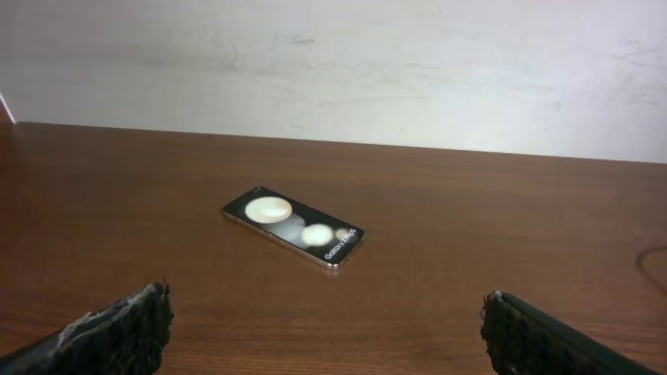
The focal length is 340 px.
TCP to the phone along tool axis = 263 mm
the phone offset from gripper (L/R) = 40 mm left
